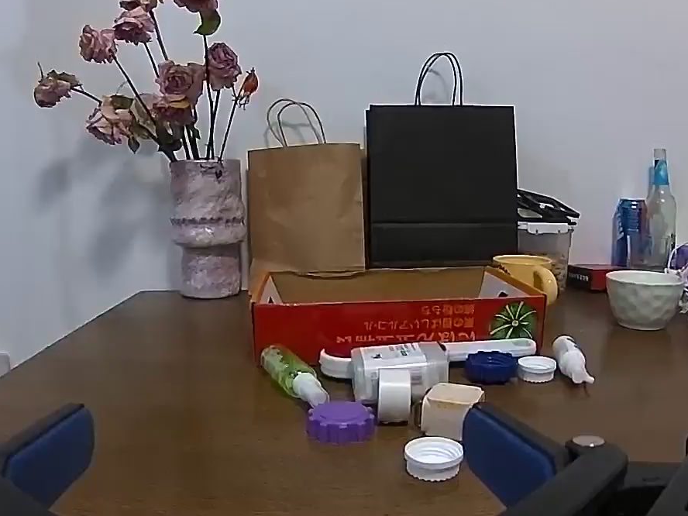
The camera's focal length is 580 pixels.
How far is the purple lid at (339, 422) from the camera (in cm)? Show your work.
Actual span: about 5.3 cm
Endpoints: (306, 422), (374, 422)
Span in the image = 374 - 306 = 68 px
Distance = focal length * actual span / span in the image = 580 * 5.3 / 68 = 45.2 cm
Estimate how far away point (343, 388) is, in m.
0.545
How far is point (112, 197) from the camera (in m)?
1.095
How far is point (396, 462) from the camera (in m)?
0.391
